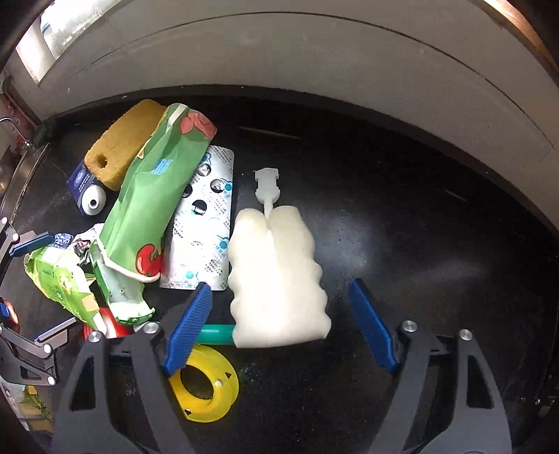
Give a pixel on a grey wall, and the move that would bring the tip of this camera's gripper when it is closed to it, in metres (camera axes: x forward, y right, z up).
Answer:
[314,63], offset (-0.006, 0.024, 0.160)

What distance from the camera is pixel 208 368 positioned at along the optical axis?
104 mm

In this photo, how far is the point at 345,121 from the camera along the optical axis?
15.1cm

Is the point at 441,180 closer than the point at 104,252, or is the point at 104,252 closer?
the point at 104,252

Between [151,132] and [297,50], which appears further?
[151,132]

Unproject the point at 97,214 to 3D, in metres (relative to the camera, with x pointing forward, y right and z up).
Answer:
(0.169, -0.199, 0.015)

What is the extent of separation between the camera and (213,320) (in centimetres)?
13.3

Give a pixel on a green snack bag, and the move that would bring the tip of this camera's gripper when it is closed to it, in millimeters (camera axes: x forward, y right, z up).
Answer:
(154, 199), offset (-15, -79, 54)

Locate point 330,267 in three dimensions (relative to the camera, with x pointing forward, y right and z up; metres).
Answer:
(0.143, 0.034, -0.026)

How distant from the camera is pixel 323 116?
15.4 centimetres

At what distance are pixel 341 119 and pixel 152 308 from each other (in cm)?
20.5

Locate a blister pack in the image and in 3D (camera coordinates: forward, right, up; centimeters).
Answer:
(203, 224), at (14.2, -5.4, 0.3)

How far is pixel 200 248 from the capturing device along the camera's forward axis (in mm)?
138

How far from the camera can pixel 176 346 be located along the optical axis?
0.067 meters

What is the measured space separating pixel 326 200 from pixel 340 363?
11.9cm

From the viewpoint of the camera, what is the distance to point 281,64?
0.133 meters

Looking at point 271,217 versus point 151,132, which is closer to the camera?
point 271,217

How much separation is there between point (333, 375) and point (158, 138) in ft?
0.675

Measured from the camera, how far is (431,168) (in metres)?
0.150

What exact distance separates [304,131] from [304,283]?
0.135 metres
